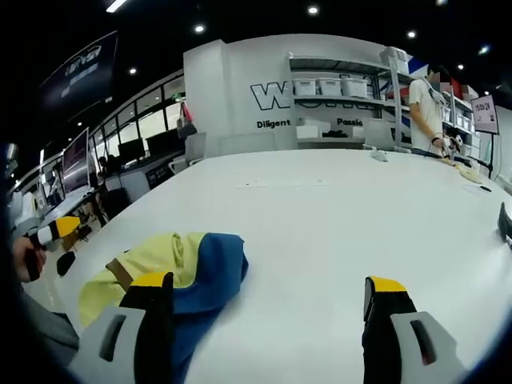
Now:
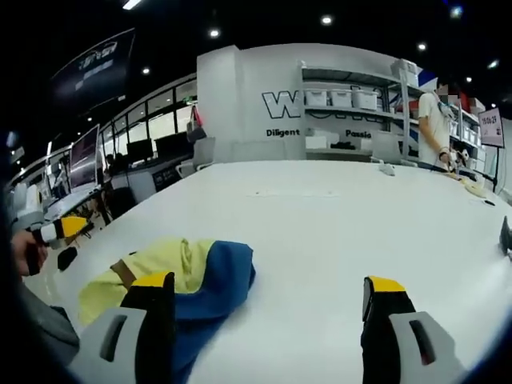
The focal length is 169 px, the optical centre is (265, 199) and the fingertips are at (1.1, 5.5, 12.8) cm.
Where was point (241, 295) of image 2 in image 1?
[233, 287]
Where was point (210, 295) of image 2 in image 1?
[202, 288]
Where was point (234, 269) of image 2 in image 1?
[226, 260]
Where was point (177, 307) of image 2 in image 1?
[175, 304]
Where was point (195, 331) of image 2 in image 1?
[189, 325]
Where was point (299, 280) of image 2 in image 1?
[292, 270]
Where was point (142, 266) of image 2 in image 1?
[136, 263]
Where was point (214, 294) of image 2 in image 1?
[207, 287]
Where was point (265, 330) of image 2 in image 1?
[259, 321]
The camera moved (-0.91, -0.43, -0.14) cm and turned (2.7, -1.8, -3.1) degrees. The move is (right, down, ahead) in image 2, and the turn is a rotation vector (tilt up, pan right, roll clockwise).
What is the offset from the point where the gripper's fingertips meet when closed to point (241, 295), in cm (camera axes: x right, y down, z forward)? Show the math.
Match in image 1: (233, 287)
Lens distortion: too large to triangulate
Estimated depth ~ 17.4 cm
Right of the camera ~ -2.8 cm
Down from the camera ~ 11.2 cm
Offset = (right, down, depth) - fingertips = (-2.8, 11.2, 17.4) - (1.1, 5.5, 12.8) = (-3.9, 5.7, 4.6) cm
Between the fingers? no
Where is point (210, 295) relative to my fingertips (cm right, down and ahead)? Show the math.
Match in image 1: (202, 288)
Lens distortion: too large to triangulate
Estimated depth ~ 18.1 cm
Right of the camera ~ -7.0 cm
Down from the camera ~ 12.1 cm
Offset = (right, down, depth) - fingertips = (-7.0, 12.1, 18.1) - (1.1, 5.5, 12.8) = (-8.1, 6.6, 5.3) cm
Between the fingers? no
